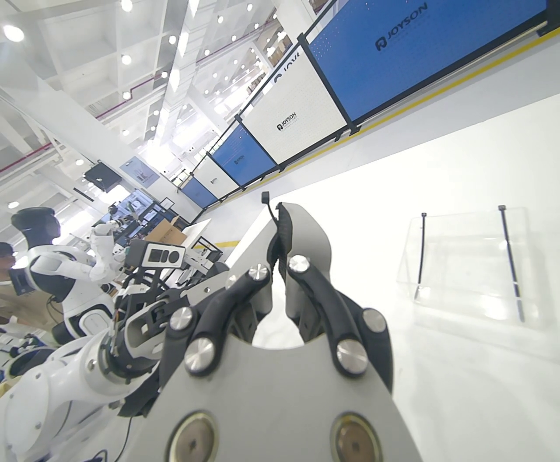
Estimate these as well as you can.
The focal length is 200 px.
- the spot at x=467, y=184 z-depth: 277mm
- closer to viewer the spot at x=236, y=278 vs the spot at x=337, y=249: the spot at x=236, y=278
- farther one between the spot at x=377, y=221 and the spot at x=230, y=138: the spot at x=230, y=138
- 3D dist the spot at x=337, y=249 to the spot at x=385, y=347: 302mm
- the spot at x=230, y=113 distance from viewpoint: 5002mm
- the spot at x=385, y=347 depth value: 63mm
